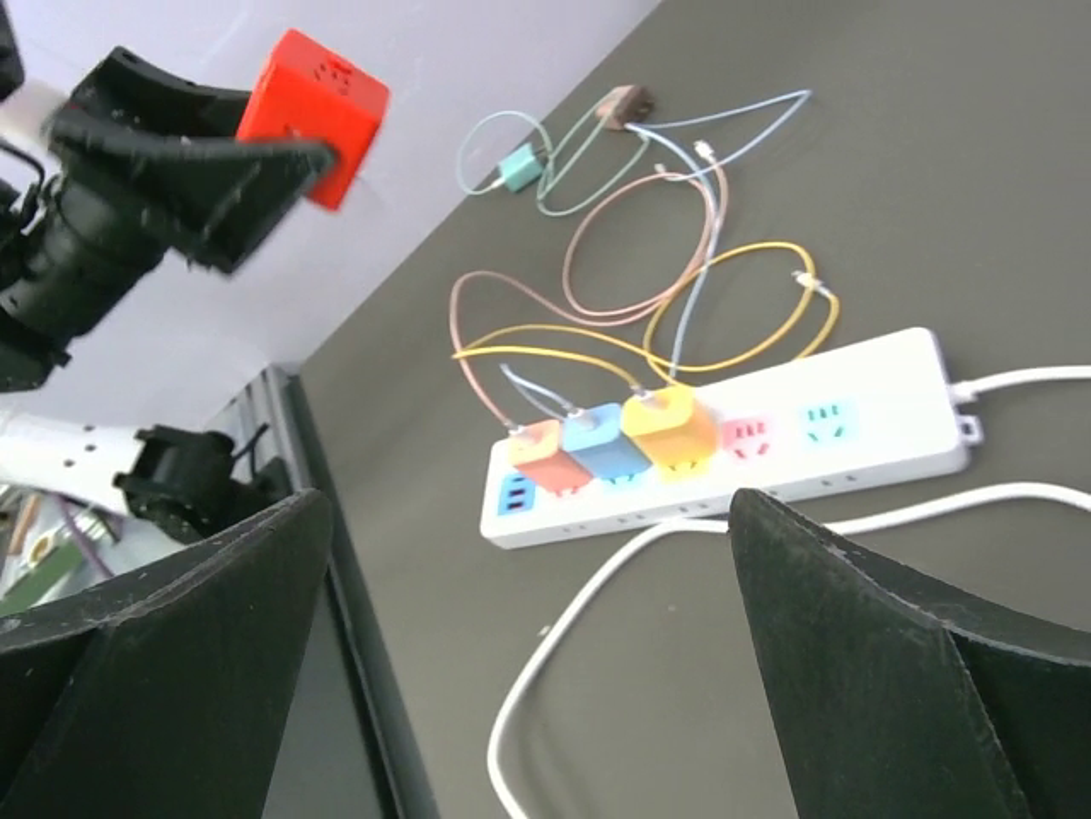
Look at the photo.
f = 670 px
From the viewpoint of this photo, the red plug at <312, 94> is 0.327 meters away.
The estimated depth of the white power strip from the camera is 0.354 meters.
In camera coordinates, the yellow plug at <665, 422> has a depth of 0.372 meters.
